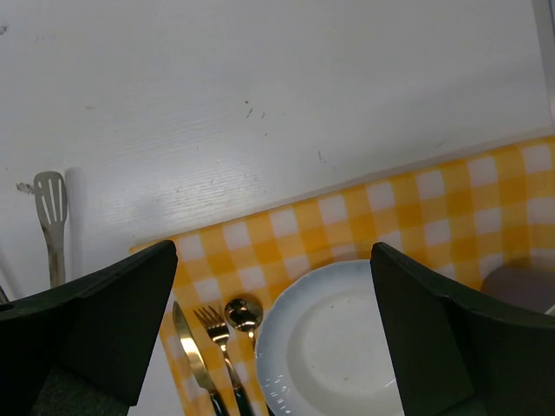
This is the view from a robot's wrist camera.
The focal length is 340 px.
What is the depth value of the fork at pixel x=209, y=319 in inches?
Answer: around 14.6 in
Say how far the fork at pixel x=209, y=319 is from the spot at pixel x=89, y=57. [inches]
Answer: around 12.0 in
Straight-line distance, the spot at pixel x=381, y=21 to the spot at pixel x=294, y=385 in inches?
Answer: around 14.9 in
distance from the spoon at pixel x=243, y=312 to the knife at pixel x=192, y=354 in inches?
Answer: around 3.2 in
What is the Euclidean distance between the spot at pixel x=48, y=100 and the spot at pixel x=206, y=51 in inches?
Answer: around 7.0 in
